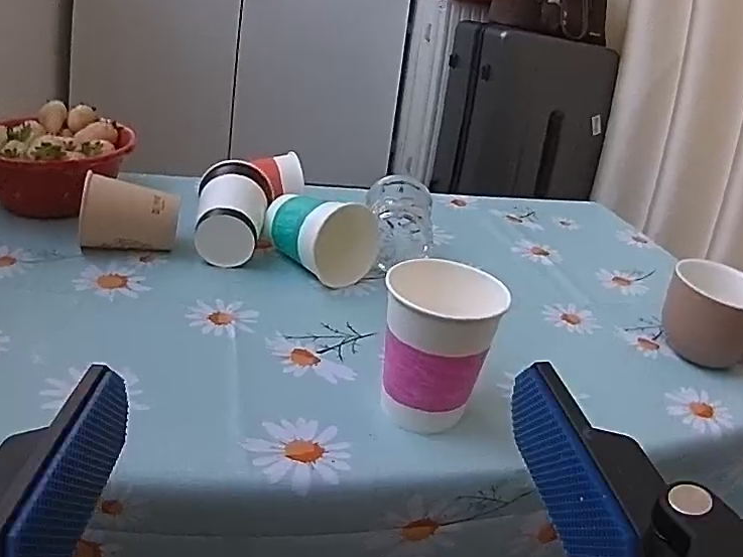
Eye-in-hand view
What's the as-the-crow-flies distance from the tan cup at <715, 310> to the pink-banded paper cup at <423, 369> (mm)? A rough figure will do.
274

How far away does the tan cup at <715, 310> sit from the point where this was shot (mm)? A rough figure will do.
429

Whats the length of the pink-banded paper cup at <423, 369>
(Unit: mm) A rough figure will do.
108

If I'm looking through this camera, how far away is the pink-banded paper cup at <423, 369> (mm)? A rough figure will do.
346

